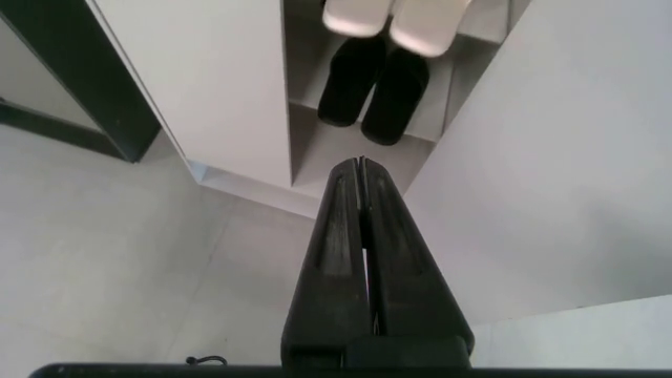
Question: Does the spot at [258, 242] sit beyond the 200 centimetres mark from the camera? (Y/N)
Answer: N

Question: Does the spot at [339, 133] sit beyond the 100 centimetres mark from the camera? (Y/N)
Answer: N

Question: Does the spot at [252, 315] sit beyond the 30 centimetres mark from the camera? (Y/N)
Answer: Y

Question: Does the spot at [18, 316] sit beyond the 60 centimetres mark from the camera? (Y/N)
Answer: Y

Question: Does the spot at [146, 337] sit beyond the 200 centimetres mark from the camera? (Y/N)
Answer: N

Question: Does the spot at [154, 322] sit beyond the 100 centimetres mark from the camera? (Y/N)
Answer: N

